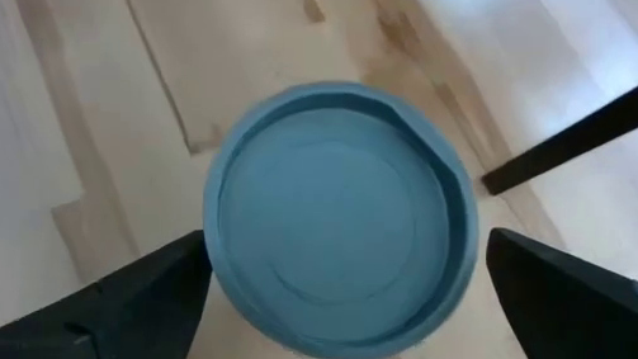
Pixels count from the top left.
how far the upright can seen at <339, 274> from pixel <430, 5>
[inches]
7.4 inches

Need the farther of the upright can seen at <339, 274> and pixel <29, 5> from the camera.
pixel <29, 5>

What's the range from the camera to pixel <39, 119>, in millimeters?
173 millimeters

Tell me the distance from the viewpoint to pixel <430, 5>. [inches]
9.0 inches

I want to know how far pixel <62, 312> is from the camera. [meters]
0.064 meters

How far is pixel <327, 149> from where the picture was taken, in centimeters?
10.5 centimeters

